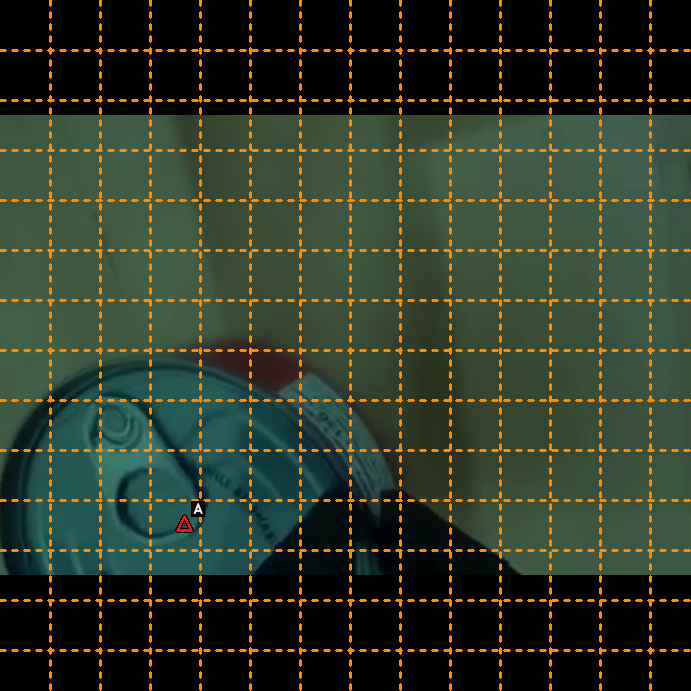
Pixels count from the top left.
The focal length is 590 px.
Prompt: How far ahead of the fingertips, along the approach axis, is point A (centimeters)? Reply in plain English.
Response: 0.8 centimetres more.

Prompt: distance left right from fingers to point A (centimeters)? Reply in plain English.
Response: My estimate is 3.6 centimetres left.

